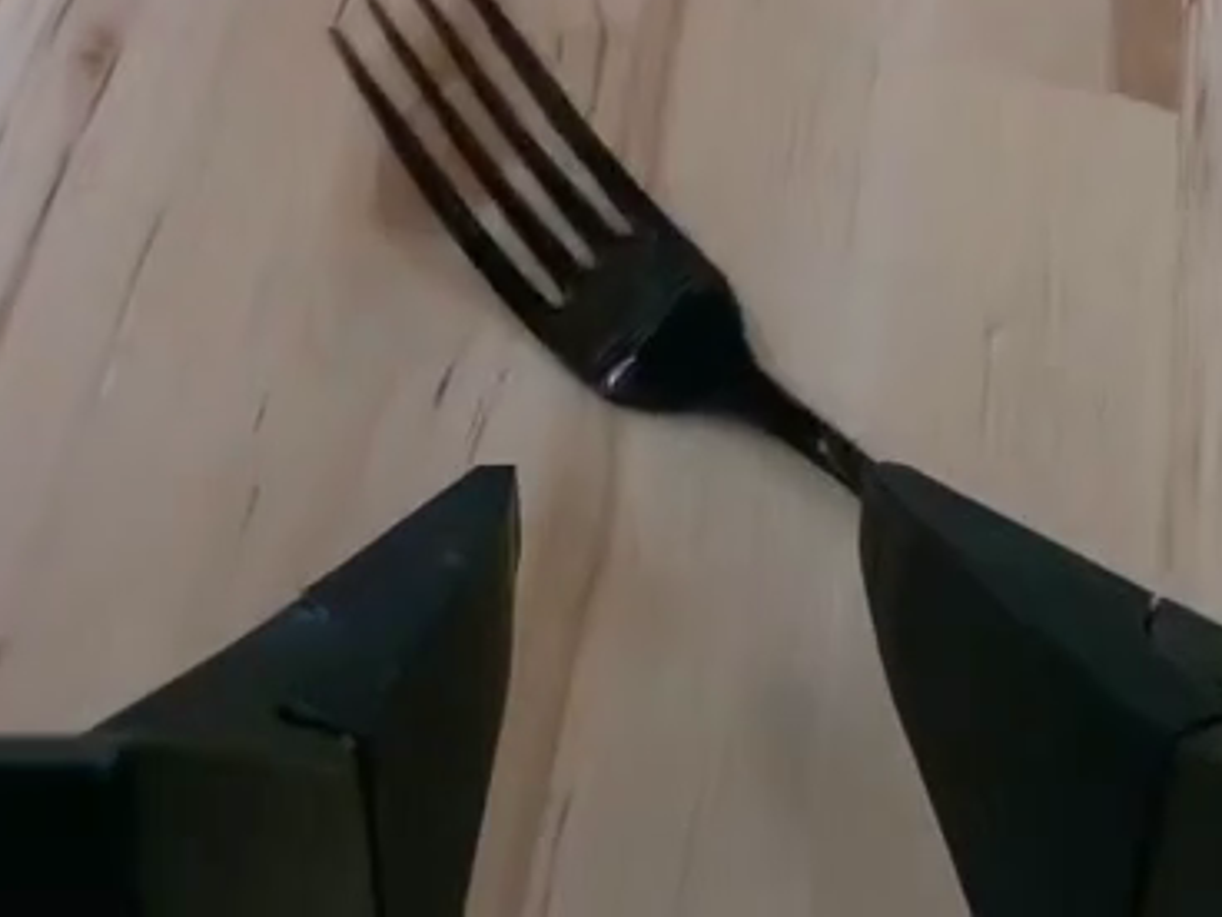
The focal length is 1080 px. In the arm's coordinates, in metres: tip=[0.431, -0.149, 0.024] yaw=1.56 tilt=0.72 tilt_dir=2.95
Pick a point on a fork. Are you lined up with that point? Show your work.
Fork: at (632, 307)
Where the gripper would land, going straight down: (648, 559)
Offset right in the picture ≈ -0.002 m
Offset up in the picture ≈ 0.033 m
Picture right, in the arm's axes = (cos(yaw), sin(yaw)) = (cos(1.56), sin(1.56)) = (0.011, 1.000)
Picture up, in the arm's axes = (-sin(yaw), cos(yaw)) = (-1.000, 0.011)
Move = offset right × picture right + offset up × picture up = -0.002 × (0.011, 1.000) + 0.033 × (-1.000, 0.011) = (-0.033, -0.002) m
New position = tip + move = (0.431, -0.149) + (-0.033, -0.002) = (0.398, -0.151) m
Distance to move = √((-0.033)² + (-0.002)²) = 0.033 m
Lined up (within 0.02 m)? 0.033 ≥ 0.02, so no
